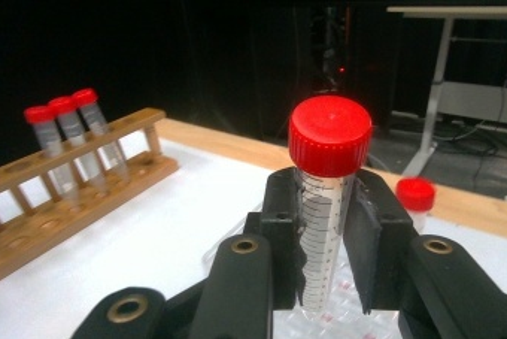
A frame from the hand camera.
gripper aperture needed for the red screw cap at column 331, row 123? 17 mm.
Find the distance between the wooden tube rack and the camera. 327 mm.
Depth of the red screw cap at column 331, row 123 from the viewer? 67 mm.
